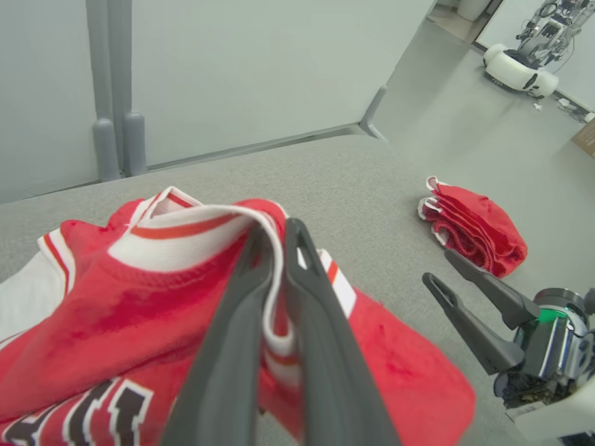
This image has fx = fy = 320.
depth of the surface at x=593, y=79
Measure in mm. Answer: 2594 millimeters
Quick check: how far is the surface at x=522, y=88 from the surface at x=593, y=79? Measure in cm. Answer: 63.7 centimeters
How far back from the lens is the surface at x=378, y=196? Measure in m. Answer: 0.509 meters
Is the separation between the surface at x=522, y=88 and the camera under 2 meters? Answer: no
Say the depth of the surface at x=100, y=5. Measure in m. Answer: 0.432 meters
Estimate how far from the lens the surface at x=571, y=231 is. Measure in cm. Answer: 149.9 centimeters
